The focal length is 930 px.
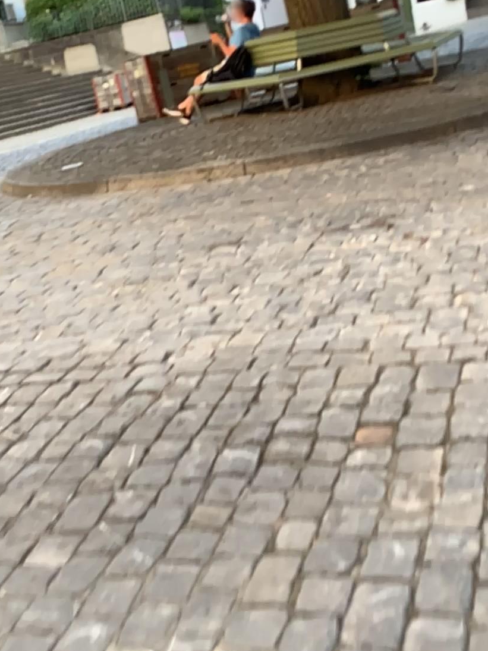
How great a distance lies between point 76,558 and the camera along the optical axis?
7.73 ft

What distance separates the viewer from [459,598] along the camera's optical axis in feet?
6.43

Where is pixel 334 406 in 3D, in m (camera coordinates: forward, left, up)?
(2.90, -0.28, -0.25)

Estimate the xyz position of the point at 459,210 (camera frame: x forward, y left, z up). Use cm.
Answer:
(463, -108, 57)

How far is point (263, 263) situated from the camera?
14.5 ft

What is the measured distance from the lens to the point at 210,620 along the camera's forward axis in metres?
2.04

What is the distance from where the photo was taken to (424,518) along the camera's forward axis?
7.36 feet

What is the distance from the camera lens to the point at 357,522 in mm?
2282

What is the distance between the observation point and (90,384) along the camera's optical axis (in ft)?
11.2

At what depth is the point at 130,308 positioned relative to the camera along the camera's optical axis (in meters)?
4.19

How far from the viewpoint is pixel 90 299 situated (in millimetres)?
4452

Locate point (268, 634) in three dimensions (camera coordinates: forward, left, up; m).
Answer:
(1.96, -0.05, -0.62)
